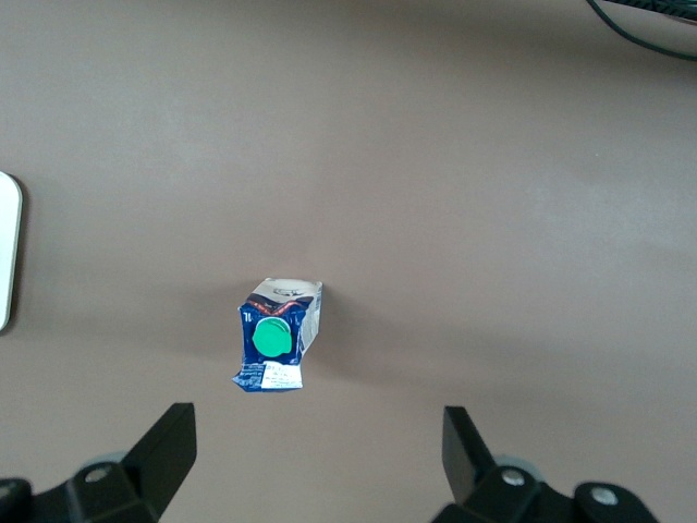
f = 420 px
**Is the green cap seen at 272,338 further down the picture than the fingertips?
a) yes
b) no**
b

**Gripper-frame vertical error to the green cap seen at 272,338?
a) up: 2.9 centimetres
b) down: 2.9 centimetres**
b

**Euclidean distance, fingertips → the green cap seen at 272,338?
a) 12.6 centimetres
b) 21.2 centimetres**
b

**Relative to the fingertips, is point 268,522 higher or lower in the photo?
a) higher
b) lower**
b

